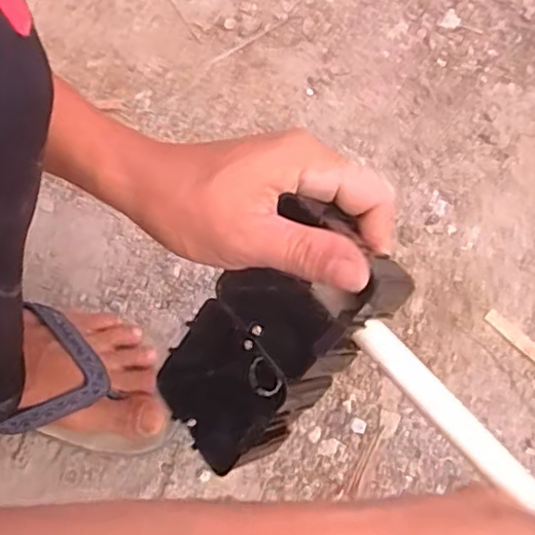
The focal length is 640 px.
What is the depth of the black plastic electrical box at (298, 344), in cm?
33.0
